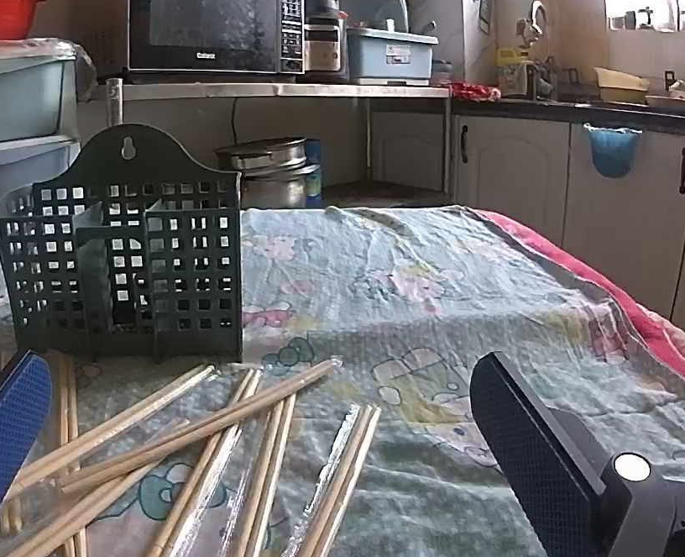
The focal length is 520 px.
(1) I need to know which of the point at column 545, row 8 and the dark green lattice utensil holder @ column 124, row 268 is farther from the camera.
Solution: the point at column 545, row 8
(2) Does the point at column 597, row 349 fall at a range of less than 560 millimeters from the camera?
Solution: yes
(3) Find the distance between the point at column 331, row 229 and the camera. No need to be exact.
Solution: approximately 694 millimeters
(4) Depth estimate for the point at column 371, row 395, please. No need to be exact.
Solution: approximately 318 millimeters
(5) How far does the camera sit from the point at column 205, row 543? No need to be exact.
Solution: approximately 194 millimeters
(6) Quick one: the point at column 418, row 7 or the point at column 112, row 322, which is farther out from the camera?
Solution: the point at column 418, row 7
